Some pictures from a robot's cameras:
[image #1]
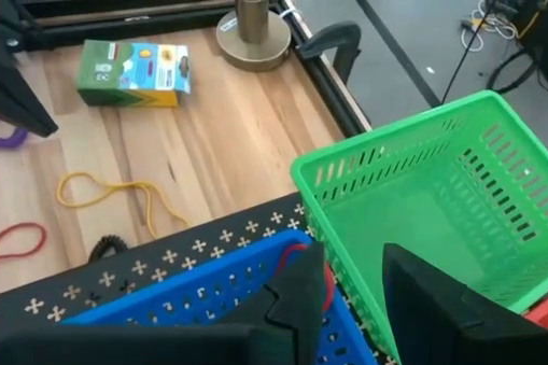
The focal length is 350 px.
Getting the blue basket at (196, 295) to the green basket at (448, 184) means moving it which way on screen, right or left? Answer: right
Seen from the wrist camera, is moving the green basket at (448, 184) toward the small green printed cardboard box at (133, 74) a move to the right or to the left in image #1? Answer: left
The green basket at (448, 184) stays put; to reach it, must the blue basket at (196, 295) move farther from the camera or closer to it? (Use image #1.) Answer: farther
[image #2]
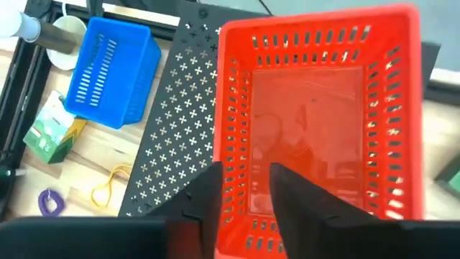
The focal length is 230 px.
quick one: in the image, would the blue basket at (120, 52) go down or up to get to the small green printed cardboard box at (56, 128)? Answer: down
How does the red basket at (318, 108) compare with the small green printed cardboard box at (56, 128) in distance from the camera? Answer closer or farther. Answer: closer
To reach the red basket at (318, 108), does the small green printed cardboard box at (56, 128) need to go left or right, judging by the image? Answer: right
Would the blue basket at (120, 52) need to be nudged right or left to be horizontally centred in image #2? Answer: right
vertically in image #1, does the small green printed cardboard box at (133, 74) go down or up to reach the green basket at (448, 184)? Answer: down
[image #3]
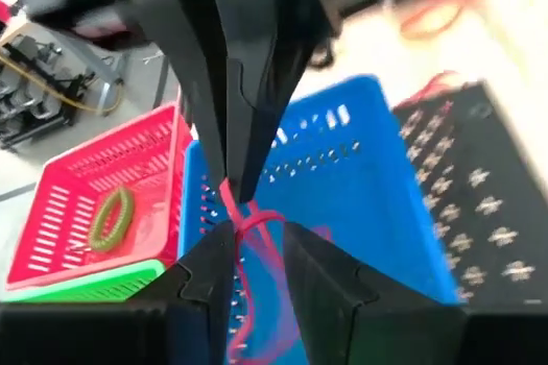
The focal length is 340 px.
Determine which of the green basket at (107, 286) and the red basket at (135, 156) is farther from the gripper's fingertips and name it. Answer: the red basket
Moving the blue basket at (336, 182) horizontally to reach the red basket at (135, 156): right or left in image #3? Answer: left
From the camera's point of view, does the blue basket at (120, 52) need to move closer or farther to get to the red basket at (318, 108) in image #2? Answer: closer
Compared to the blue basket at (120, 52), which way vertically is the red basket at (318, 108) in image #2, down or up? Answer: down
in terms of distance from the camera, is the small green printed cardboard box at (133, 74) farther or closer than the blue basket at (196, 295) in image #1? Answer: farther
